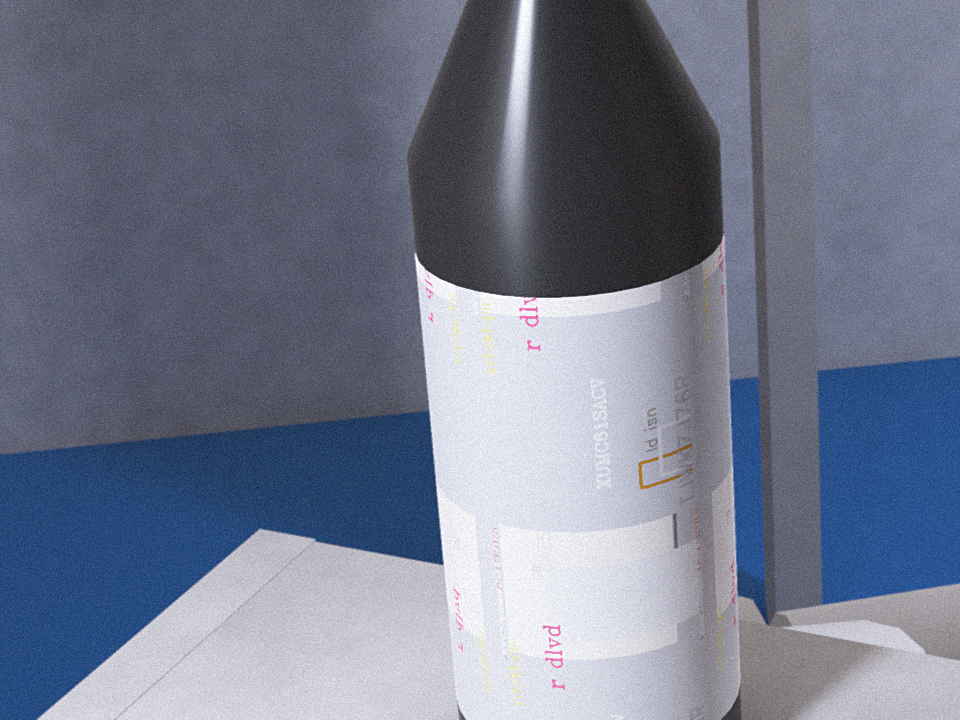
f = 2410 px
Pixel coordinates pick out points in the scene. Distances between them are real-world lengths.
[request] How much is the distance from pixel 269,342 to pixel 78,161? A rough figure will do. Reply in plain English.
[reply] distance from pixel 269,342 to pixel 78,161 is roughly 44 centimetres
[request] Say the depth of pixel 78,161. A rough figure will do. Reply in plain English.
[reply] The camera sees pixel 78,161 at a depth of 385 centimetres.
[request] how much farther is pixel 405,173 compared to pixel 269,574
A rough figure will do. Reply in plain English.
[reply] Taking pixel 269,574 as the reference, pixel 405,173 is farther away by 326 centimetres.
